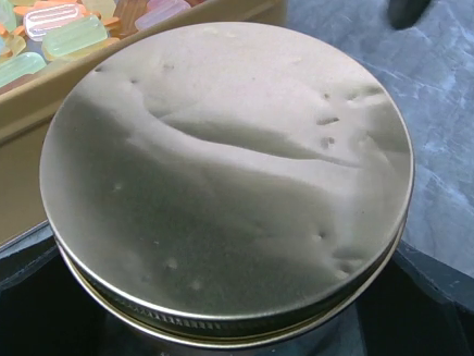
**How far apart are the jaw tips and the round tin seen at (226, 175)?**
about 2.5 in

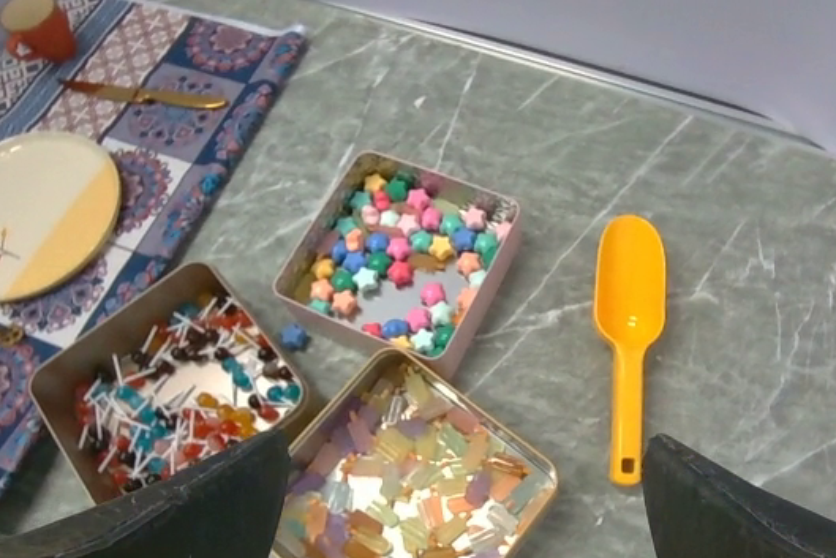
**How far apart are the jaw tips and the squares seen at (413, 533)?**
about 14.5 in

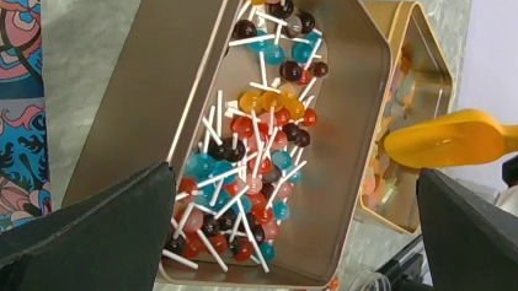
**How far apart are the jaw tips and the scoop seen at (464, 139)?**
about 14.6 in

